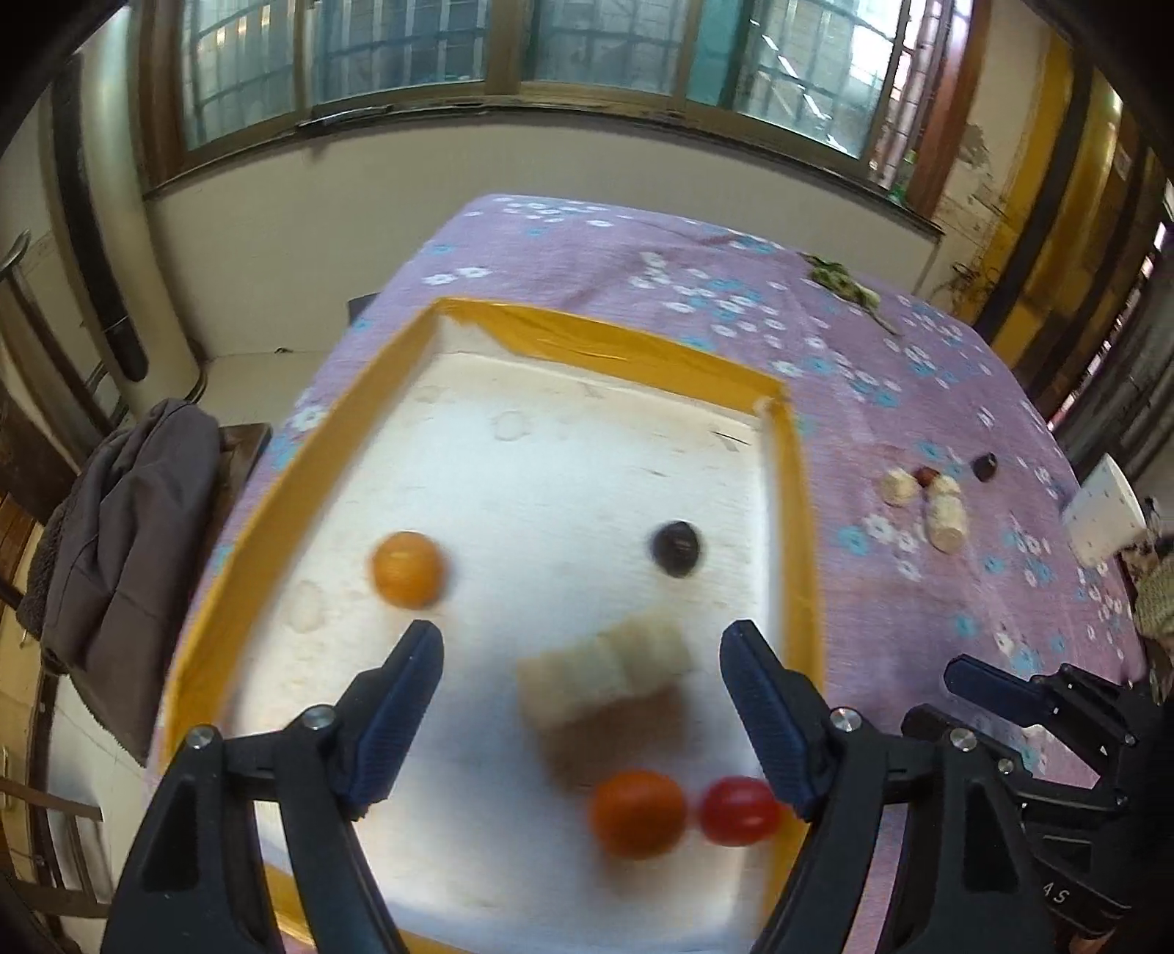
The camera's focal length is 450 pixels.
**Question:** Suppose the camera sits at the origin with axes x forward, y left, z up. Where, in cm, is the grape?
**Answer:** (20.0, -4.4, -1.9)

